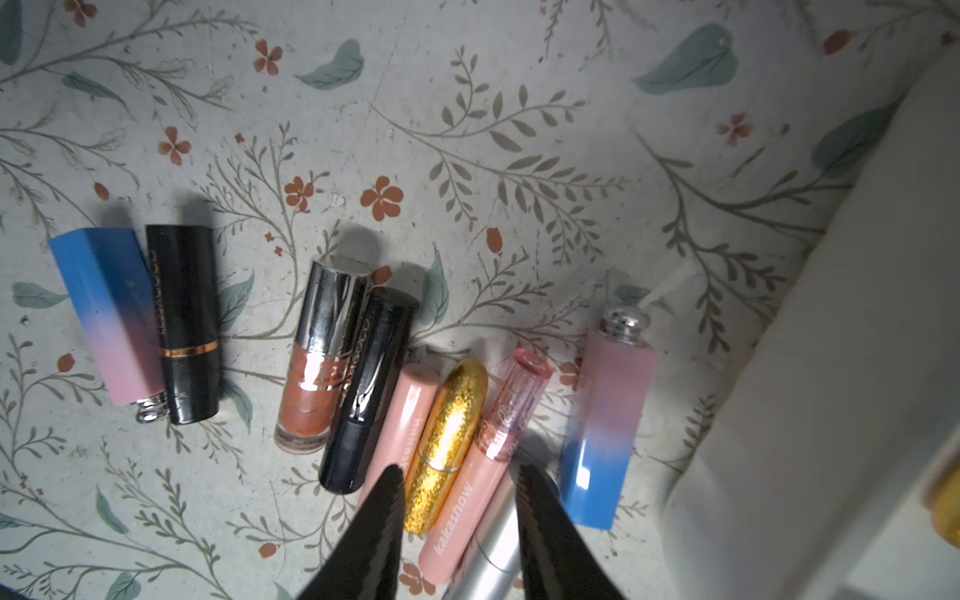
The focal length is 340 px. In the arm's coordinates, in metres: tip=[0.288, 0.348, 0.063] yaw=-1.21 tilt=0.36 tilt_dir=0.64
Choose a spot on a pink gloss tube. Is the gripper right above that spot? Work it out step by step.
Pink gloss tube: at (482, 488)
Spot straight below the gripper: (478, 415)
Error right in the image ≈ 0.002 m
Error up in the image ≈ -0.031 m
Image right, in the arm's axes = (cos(yaw), sin(yaw)) = (cos(-1.21), sin(-1.21)) = (0.353, -0.936)
Image up, in the arm's axes = (-sin(yaw), cos(yaw)) = (0.936, 0.353)
Move = error right × image right + error up × image up = 0.002 × (0.353, -0.936) + (-0.031) × (0.936, 0.353) = (-0.028, -0.013) m
Target = tip + move = (0.288, 0.348) + (-0.028, -0.013) = (0.260, 0.335) m
Length of the move = √((-0.028)² + (-0.013)²) = 0.031 m
Lined up (within 0.02 m)? 0.031 ≥ 0.02, so no
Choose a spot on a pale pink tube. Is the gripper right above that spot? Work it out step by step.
Pale pink tube: at (399, 416)
Spot straight below the gripper: (478, 415)
Error right in the image ≈ -0.032 m
Error up in the image ≈ -0.003 m
Image right, in the arm's axes = (cos(yaw), sin(yaw)) = (cos(-1.21), sin(-1.21)) = (0.353, -0.936)
Image up, in the arm's axes = (-sin(yaw), cos(yaw)) = (0.936, 0.353)
Move = error right × image right + error up × image up = -0.032 × (0.353, -0.936) + (-0.003) × (0.936, 0.353) = (-0.014, 0.029) m
Target = tip + move = (0.288, 0.348) + (-0.014, 0.029) = (0.274, 0.377) m
Length of the move = √((-0.014)² + 0.029²) = 0.032 m
Lined up (within 0.02 m)? 0.032 ≥ 0.02, so no
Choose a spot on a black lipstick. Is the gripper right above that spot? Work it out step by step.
Black lipstick: at (184, 321)
Spot straight below the gripper: (478, 415)
Error right in the image ≈ -0.120 m
Error up in the image ≈ 0.033 m
Image right, in the arm's axes = (cos(yaw), sin(yaw)) = (cos(-1.21), sin(-1.21)) = (0.353, -0.936)
Image up, in the arm's axes = (-sin(yaw), cos(yaw)) = (0.936, 0.353)
Move = error right × image right + error up × image up = -0.120 × (0.353, -0.936) + 0.033 × (0.936, 0.353) = (-0.011, 0.124) m
Target = tip + move = (0.288, 0.348) + (-0.011, 0.124) = (0.277, 0.472) m
Length of the move = √((-0.011)² + 0.124²) = 0.124 m
Lined up (within 0.02 m)? 0.124 ≥ 0.02, so no
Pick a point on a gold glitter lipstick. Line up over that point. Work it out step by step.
Gold glitter lipstick: at (446, 441)
Spot straight below the gripper: (478, 415)
Error right in the image ≈ -0.013 m
Error up in the image ≈ -0.011 m
Image right, in the arm's axes = (cos(yaw), sin(yaw)) = (cos(-1.21), sin(-1.21)) = (0.353, -0.936)
Image up, in the arm's axes = (-sin(yaw), cos(yaw)) = (0.936, 0.353)
Move = error right × image right + error up × image up = -0.013 × (0.353, -0.936) + (-0.011) × (0.936, 0.353) = (-0.015, 0.008) m
Target = tip + move = (0.288, 0.348) + (-0.015, 0.008) = (0.273, 0.356) m
Length of the move = √((-0.015)² + 0.008²) = 0.017 m
Lined up before moving (within 0.02 m)? 0.017 < 0.02, so yes
